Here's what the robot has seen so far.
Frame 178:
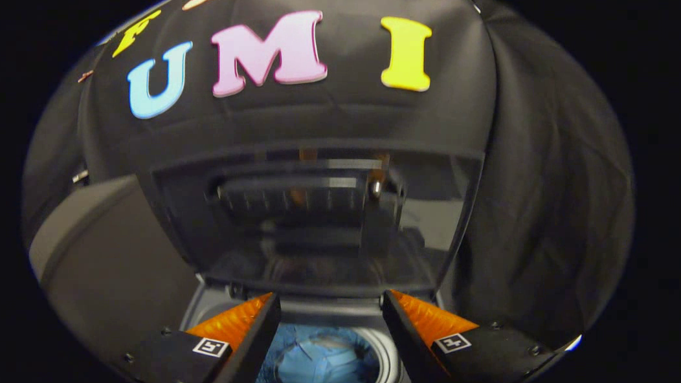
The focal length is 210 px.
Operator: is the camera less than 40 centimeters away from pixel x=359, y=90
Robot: No
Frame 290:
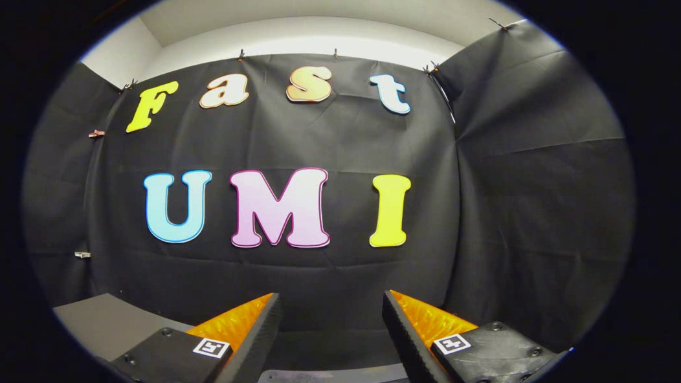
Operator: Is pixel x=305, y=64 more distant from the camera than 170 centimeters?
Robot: No
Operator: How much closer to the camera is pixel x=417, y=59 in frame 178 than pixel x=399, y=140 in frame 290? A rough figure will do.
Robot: 36 centimeters
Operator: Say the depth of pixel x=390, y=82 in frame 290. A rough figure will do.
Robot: 94 centimeters
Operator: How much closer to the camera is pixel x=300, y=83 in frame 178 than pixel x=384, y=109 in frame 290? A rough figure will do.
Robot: 35 centimeters
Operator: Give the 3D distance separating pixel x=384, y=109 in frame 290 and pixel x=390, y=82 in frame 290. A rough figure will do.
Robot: 23 centimeters
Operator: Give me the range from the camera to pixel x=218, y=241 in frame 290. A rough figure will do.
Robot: 64 centimeters
